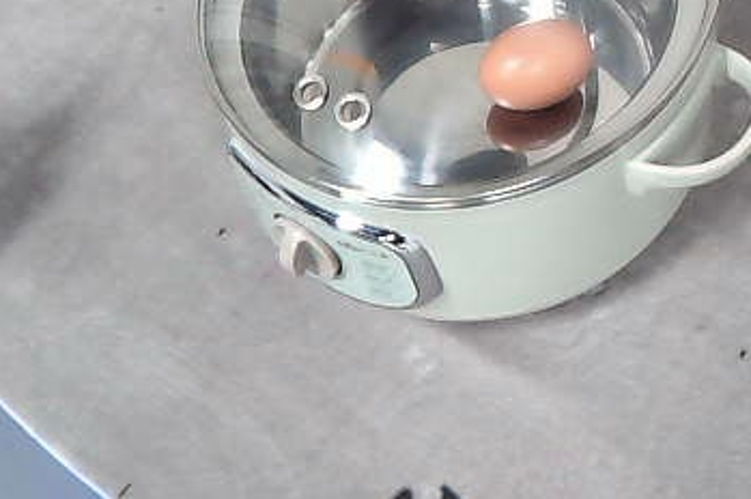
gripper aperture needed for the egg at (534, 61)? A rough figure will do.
0.05 m
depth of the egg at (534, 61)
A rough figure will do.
0.45 m
